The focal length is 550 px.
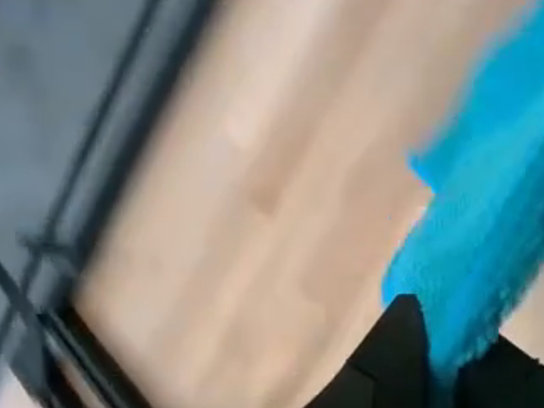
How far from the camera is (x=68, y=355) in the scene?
1.644 ft

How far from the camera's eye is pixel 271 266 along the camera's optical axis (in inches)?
15.89

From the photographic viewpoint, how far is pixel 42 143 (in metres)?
2.282

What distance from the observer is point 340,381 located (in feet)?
0.222

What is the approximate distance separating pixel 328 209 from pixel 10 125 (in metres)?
2.334

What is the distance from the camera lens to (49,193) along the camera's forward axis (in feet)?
7.264

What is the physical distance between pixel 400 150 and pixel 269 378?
0.613ft

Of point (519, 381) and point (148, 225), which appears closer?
point (519, 381)

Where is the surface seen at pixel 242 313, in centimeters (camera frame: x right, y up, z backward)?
(-2.1, -8.2, -41.4)

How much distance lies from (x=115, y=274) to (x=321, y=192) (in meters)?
0.221

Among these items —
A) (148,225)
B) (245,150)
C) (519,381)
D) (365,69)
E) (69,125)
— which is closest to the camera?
(519,381)

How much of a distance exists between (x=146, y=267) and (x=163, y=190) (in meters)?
0.067

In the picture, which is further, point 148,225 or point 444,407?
point 148,225

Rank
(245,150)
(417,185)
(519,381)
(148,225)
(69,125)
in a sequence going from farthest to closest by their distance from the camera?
(69,125)
(148,225)
(245,150)
(417,185)
(519,381)

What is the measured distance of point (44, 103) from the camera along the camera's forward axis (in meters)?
2.305

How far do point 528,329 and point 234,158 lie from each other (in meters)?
0.253

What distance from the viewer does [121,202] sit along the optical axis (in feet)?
1.677

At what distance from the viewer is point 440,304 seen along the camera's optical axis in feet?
0.303

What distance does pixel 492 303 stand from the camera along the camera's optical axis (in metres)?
0.087

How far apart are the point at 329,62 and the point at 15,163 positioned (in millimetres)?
2234

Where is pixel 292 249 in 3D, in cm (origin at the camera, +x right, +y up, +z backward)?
(1.6, -3.3, -39.3)

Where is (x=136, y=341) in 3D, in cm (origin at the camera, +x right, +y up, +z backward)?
(-11.1, -11.7, -47.8)

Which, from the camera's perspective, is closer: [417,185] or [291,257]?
[417,185]
